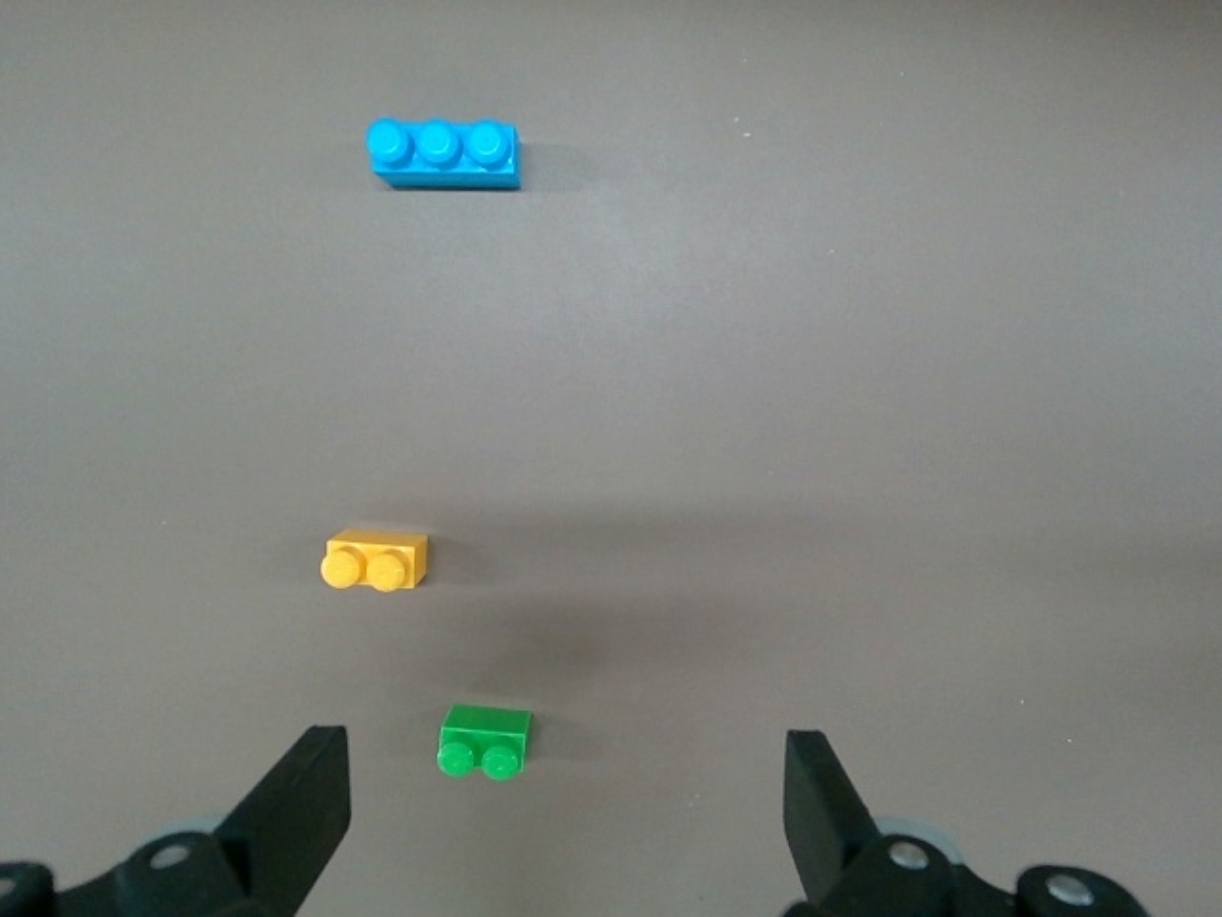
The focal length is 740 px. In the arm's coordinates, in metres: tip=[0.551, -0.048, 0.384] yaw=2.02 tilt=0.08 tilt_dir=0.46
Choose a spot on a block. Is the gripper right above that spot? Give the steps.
Block: at (413, 153)
Going straight down, the gripper lands at: (602, 463)
Offset right in the picture ≈ -0.117 m
Offset up in the picture ≈ 0.212 m
Picture right, in the arm's axes = (cos(yaw), sin(yaw)) = (cos(2.02), sin(2.02)) = (-0.434, 0.901)
Picture up, in the arm's axes = (-sin(yaw), cos(yaw)) = (-0.901, -0.434)
Move = offset right × picture right + offset up × picture up = -0.117 × (-0.434, 0.901) + 0.212 × (-0.901, -0.434) = (-0.140, -0.197) m
Target = tip + move = (0.551, -0.048) + (-0.140, -0.197) = (0.411, -0.245) m
Length of the move = √((-0.140)² + (-0.197)²) = 0.242 m
Lined up (within 0.02 m)? 0.242 ≥ 0.02, so no
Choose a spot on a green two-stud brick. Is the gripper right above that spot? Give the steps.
Green two-stud brick: at (482, 736)
Going straight down, the gripper lands at: (602, 463)
Offset right in the picture ≈ -0.093 m
Offset up in the picture ≈ -0.195 m
Picture right, in the arm's axes = (cos(yaw), sin(yaw)) = (cos(2.02), sin(2.02)) = (-0.434, 0.901)
Picture up, in the arm's axes = (-sin(yaw), cos(yaw)) = (-0.901, -0.434)
Move = offset right × picture right + offset up × picture up = -0.093 × (-0.434, 0.901) + (-0.195) × (-0.901, -0.434) = (0.216, 0.001) m
Target = tip + move = (0.551, -0.048) + (0.216, 0.001) = (0.767, -0.047) m
Length of the move = √(0.216² + 0.001²) = 0.216 m
Lined up (within 0.02 m)? 0.216 ≥ 0.02, so no
